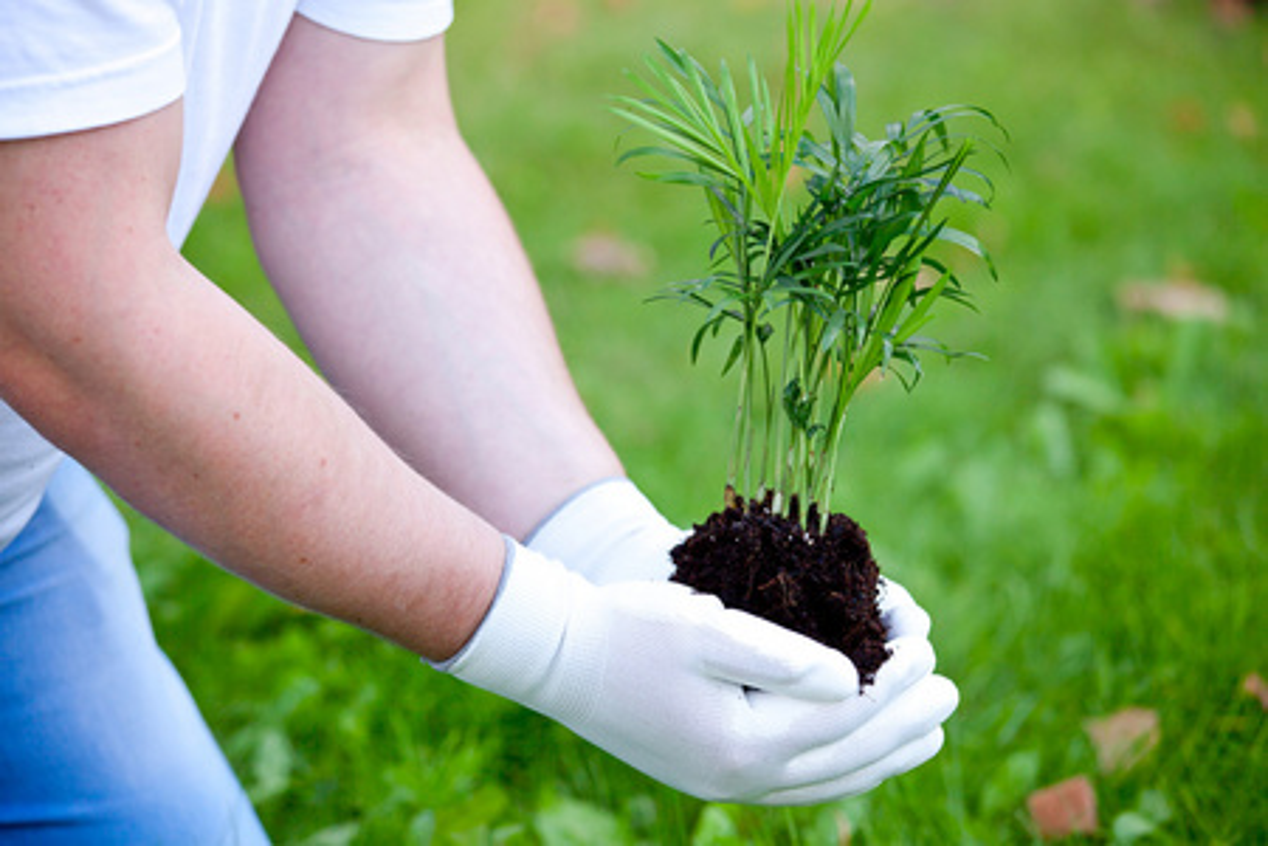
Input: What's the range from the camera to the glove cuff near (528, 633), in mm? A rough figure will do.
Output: 817 millimeters from the camera.
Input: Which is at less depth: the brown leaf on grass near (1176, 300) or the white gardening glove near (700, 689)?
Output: The closer one is the white gardening glove.
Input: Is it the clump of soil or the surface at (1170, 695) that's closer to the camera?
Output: The clump of soil is the nearer one.
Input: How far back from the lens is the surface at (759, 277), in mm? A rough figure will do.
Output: 803 millimeters from the camera.
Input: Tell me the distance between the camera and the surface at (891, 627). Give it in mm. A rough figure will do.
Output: Roughly 864 millimeters from the viewpoint.
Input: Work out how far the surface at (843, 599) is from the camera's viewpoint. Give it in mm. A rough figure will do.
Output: I'd say 831 millimeters.
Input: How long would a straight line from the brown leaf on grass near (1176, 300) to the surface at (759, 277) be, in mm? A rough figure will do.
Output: That's roughly 1013 millimeters.
